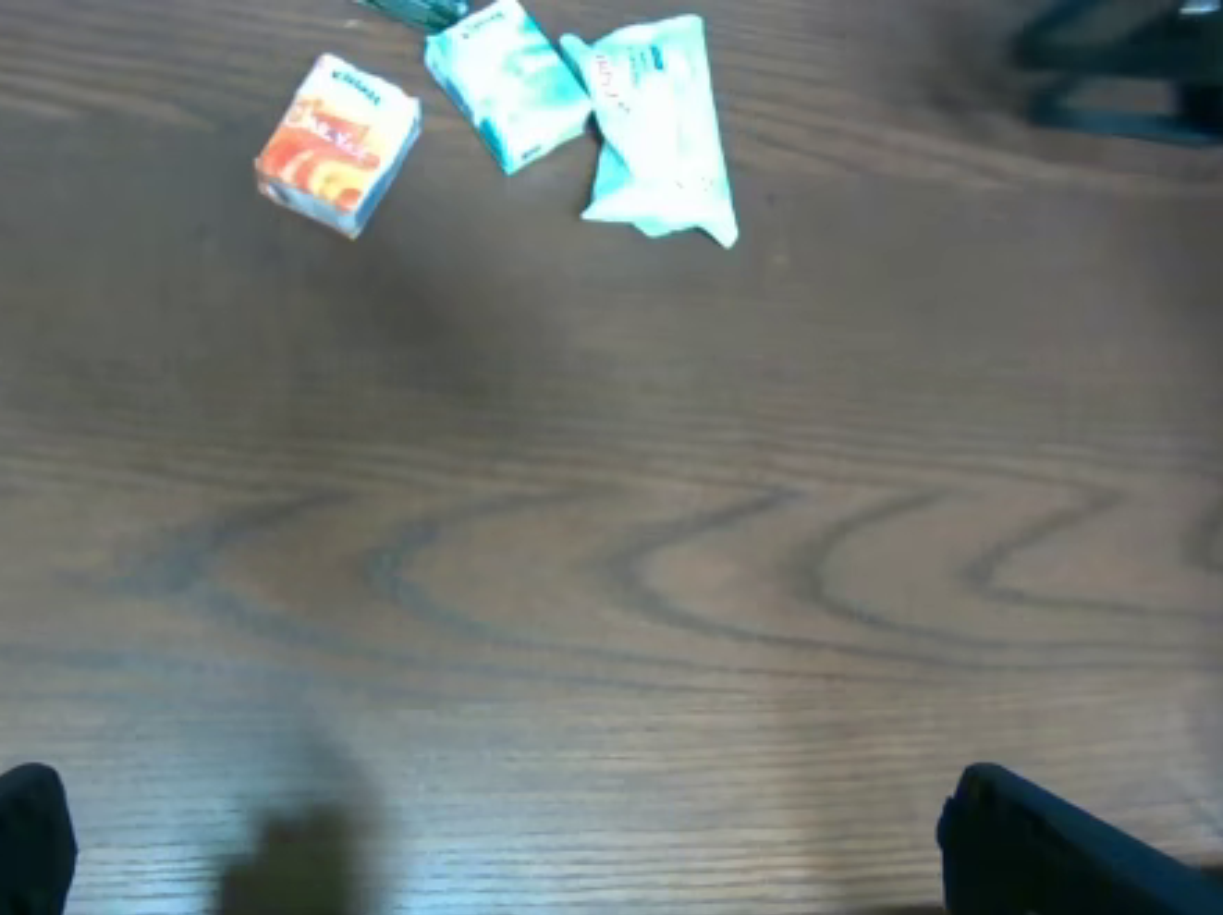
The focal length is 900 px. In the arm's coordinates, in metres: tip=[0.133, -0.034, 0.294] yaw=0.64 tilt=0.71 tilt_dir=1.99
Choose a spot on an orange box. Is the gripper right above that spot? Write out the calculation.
Orange box: at (353, 123)
Where the gripper would land: (355, 742)
Error right in the picture ≈ -0.016 m
Error up in the picture ≈ 0.281 m
Picture right, in the arm's axes = (cos(yaw), sin(yaw)) = (cos(0.64), sin(0.64)) = (0.802, 0.597)
Picture up, in the arm's axes = (-sin(yaw), cos(yaw)) = (-0.597, 0.802)
Move = error right × picture right + error up × picture up = -0.016 × (0.802, 0.597) + 0.281 × (-0.597, 0.802) = (-0.181, 0.216) m
Goal = tip + move = (0.133, -0.034) + (-0.181, 0.216) = (-0.048, 0.182) m
Distance to move = √((-0.181)² + 0.216²) = 0.282 m
Lined up (within 0.02 m)? 0.282 ≥ 0.02, so no
